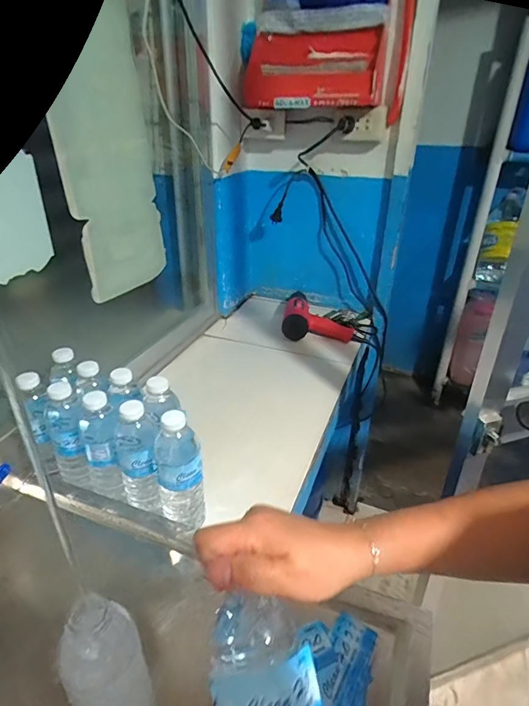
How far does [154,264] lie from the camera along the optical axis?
0.954 m

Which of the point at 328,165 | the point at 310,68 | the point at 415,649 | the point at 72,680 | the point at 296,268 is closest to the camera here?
the point at 72,680

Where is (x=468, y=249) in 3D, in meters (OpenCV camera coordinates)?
(1.016, -0.513, 2.109)

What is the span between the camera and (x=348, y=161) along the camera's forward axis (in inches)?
43.73

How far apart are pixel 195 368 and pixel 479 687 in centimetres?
118.7

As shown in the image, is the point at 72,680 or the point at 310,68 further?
the point at 310,68

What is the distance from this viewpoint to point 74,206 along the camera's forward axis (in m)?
0.714

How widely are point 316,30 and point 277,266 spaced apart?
592mm

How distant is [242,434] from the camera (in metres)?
0.906

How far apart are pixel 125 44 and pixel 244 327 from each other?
0.673 metres

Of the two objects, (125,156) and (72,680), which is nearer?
(72,680)

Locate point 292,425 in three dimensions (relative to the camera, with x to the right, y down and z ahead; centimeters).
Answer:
(5.9, 15.2, 88.8)

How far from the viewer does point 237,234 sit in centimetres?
123.0

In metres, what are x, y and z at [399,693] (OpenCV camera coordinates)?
(0.140, 0.354, 0.441)

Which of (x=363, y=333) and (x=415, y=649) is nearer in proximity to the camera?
(x=415, y=649)

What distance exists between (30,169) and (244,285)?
29.74 inches

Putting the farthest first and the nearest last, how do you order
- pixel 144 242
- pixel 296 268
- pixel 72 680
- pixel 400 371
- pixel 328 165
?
pixel 400 371, pixel 296 268, pixel 328 165, pixel 144 242, pixel 72 680

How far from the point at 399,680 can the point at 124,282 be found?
2.538 ft

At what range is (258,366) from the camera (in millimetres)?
1079

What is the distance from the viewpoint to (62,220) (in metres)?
0.715

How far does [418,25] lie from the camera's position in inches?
38.97

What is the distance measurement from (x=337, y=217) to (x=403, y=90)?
0.328 metres

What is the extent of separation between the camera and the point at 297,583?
28.5 centimetres
